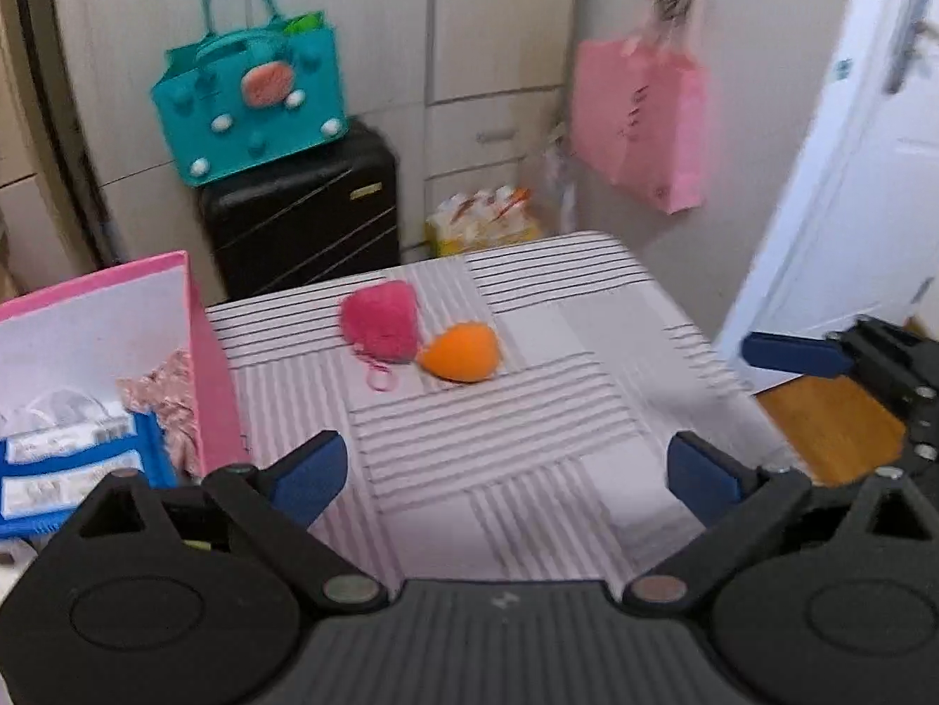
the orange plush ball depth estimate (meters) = 0.349
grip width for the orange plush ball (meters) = 0.040
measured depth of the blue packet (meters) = 0.203
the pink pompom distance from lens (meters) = 0.356
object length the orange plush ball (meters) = 0.057
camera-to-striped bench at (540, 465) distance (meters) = 0.324
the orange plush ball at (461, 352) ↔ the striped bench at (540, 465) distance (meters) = 0.091
